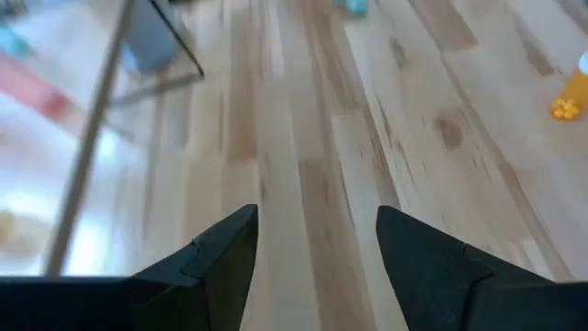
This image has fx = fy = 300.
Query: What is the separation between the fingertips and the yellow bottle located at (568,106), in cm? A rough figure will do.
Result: 28
